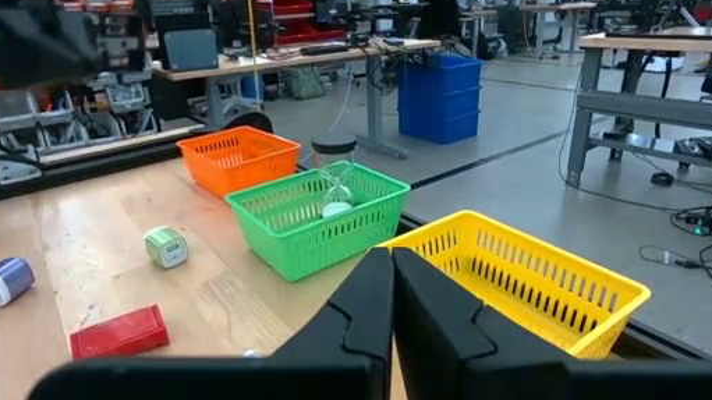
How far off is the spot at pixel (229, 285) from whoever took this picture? 0.398 metres from the camera.
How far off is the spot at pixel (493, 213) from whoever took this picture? 2.186 metres from the camera.
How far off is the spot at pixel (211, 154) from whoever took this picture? 0.644 metres from the camera.
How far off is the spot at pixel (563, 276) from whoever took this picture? 0.324 metres from the camera.
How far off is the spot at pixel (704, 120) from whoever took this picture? 1.956 metres from the camera.
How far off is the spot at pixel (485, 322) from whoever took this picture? 0.069 metres from the camera.
